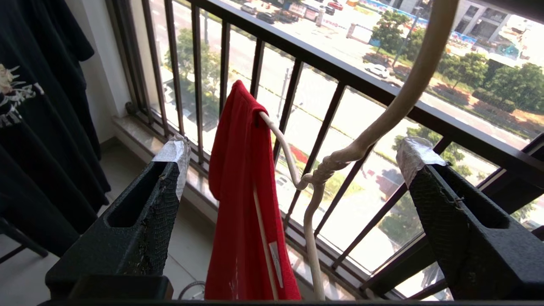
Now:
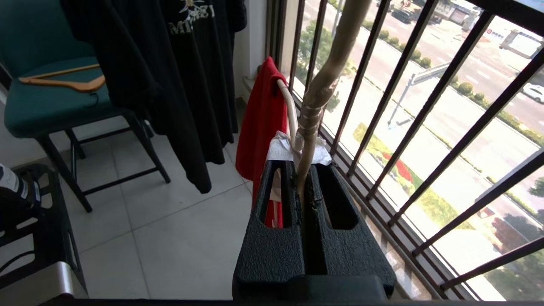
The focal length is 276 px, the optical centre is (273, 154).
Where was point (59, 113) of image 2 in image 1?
out of view
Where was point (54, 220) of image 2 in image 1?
out of view
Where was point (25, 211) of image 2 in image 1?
out of view
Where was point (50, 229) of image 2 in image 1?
out of view
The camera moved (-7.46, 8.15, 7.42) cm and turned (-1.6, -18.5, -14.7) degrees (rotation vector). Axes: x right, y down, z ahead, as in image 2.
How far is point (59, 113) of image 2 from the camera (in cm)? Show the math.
In image 1: out of view, so can't triangulate
Depth ≈ 85.9 cm
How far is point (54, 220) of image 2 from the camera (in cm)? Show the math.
In image 1: out of view, so can't triangulate
Depth ≈ 44.6 cm
